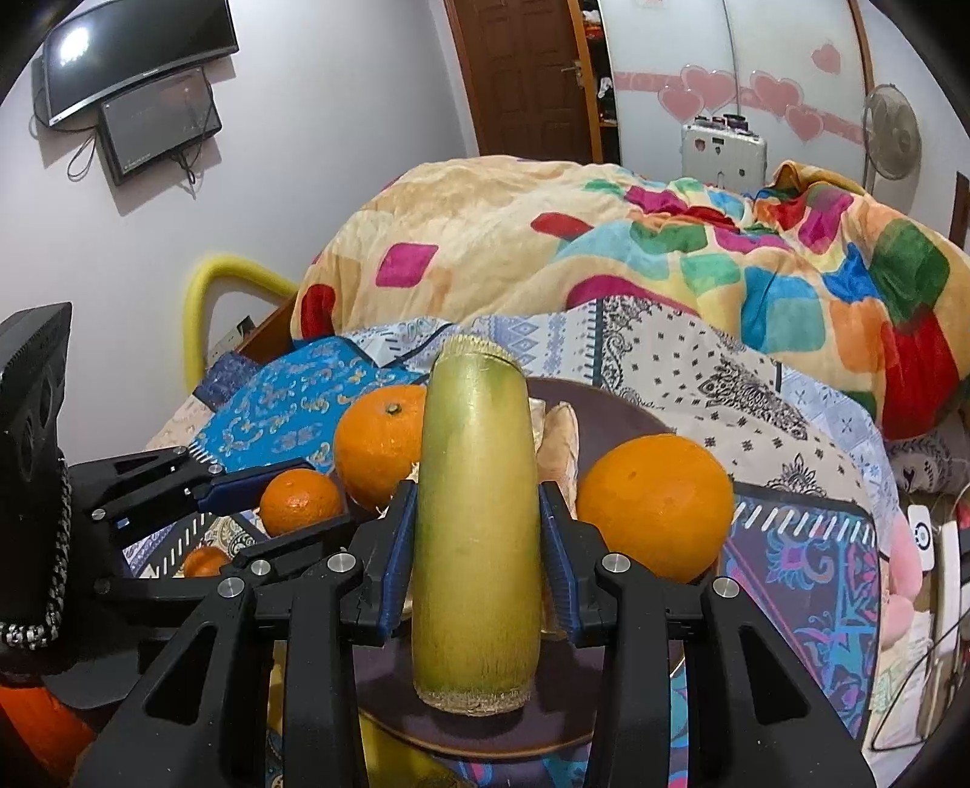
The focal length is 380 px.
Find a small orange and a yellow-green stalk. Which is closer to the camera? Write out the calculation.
Small orange: pixel (301, 496), depth ≈ 13.2 cm
Yellow-green stalk: pixel (476, 534), depth ≈ 9.2 cm
Compare the depths: 9.2 < 13.2
Answer: yellow-green stalk
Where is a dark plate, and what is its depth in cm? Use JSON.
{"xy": [561, 712], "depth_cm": 9.5}
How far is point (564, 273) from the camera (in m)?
0.363
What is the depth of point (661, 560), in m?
0.107
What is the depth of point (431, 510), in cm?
10.1
